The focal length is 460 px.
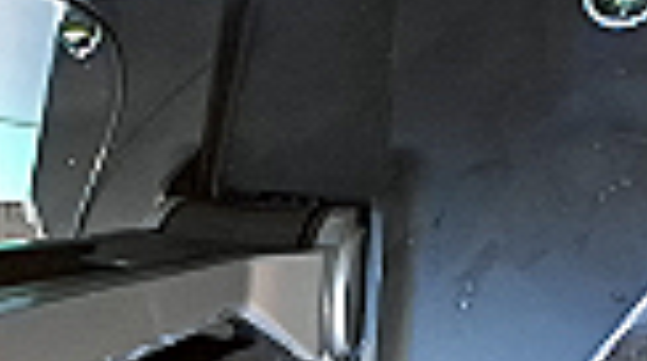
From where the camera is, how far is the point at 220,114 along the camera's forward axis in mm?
488

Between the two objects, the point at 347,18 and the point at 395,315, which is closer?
the point at 395,315

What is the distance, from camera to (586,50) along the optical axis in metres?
0.368

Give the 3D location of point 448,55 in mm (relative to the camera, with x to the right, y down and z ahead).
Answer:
(107, -107, 404)

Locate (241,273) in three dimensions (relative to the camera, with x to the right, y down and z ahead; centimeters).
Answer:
(-4.3, 4.8, 23.8)

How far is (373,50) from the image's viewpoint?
1.527 feet

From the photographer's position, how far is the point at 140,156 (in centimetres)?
49.0

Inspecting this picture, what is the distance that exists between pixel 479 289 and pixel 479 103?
15.3 centimetres

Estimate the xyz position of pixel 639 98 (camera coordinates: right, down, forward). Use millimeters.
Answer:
(238, -62, 350)

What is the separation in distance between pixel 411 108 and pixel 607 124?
5.97 inches

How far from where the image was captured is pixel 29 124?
634 mm

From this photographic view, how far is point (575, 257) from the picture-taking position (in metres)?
0.346

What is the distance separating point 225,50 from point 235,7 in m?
0.050

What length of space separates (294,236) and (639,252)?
0.828ft

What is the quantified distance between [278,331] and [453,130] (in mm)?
225

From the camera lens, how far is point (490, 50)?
39.3cm

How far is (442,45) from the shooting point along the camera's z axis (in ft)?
1.338

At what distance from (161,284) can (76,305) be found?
3.9 centimetres

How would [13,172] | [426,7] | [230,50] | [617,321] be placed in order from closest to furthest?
[617,321]
[426,7]
[230,50]
[13,172]

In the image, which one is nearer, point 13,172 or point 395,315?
point 395,315

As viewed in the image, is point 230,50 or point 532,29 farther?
point 230,50

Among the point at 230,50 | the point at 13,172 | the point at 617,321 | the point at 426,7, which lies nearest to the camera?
the point at 617,321

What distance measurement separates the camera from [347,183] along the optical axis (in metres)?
0.438
